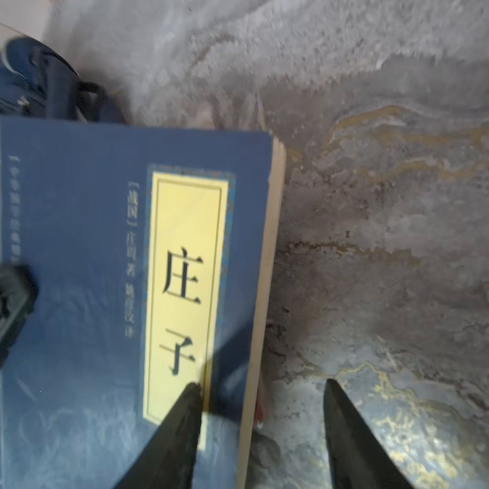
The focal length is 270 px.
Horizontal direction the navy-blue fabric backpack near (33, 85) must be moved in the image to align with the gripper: right.
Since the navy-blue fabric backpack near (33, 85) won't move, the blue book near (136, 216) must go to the left in the image to meet it.
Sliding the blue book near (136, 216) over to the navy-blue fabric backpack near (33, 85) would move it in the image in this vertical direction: up.
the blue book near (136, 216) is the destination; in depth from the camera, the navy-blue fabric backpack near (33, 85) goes closer
